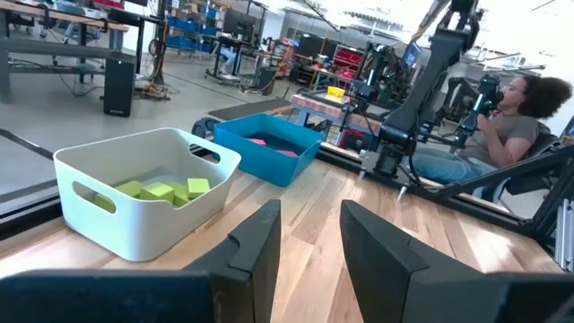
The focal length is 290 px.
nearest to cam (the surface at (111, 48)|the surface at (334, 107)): the surface at (334, 107)
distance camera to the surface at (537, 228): 2 ft
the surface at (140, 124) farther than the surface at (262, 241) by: 10 ft
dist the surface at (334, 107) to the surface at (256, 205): 5 ft
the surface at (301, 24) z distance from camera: 15 ft
